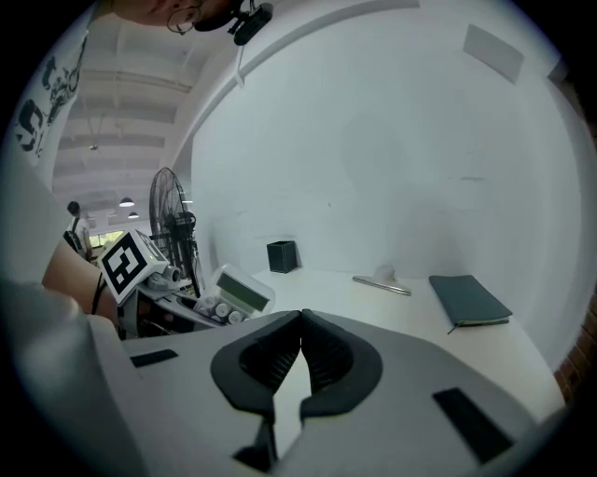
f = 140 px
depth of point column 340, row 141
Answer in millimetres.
455 millimetres.
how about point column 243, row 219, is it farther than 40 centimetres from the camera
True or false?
True.
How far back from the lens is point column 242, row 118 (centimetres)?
About 73.8 centimetres.
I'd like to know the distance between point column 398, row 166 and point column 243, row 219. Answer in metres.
0.810 metres or so.
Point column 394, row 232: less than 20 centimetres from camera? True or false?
False.
